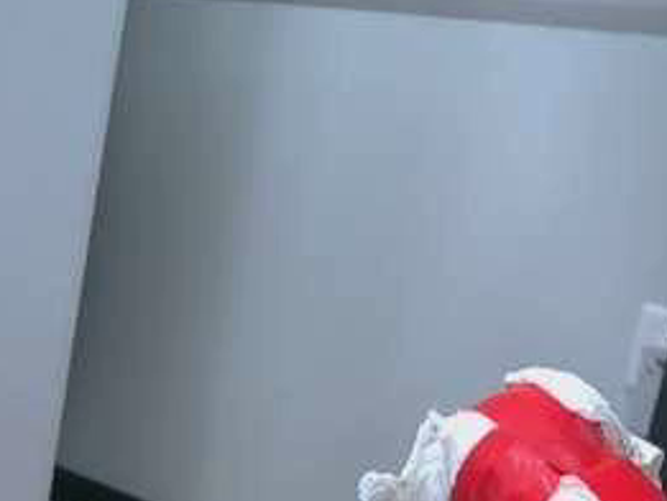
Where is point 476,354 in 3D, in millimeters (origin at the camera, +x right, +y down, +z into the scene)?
(152, 109, 1049)

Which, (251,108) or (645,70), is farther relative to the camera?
(251,108)

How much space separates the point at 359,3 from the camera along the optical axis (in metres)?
1.17

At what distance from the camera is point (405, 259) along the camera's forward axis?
110.9 centimetres

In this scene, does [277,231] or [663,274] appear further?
[277,231]

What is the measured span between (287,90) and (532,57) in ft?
1.03

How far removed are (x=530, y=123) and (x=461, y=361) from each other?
258 mm

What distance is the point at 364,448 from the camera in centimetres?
112.3

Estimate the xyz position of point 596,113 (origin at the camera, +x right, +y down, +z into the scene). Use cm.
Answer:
(26.2, -13.7, 98.9)

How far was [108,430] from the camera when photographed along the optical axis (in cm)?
135.9

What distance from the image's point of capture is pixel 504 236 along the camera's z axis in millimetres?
1040

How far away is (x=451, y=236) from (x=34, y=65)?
427mm

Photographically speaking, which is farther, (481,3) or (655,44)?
(481,3)

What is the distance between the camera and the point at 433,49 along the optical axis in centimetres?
110.7

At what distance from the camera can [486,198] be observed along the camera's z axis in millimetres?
1055

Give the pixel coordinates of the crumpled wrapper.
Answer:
(522,474)

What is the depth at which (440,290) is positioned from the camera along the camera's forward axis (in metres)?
1.08

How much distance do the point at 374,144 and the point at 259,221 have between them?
180mm
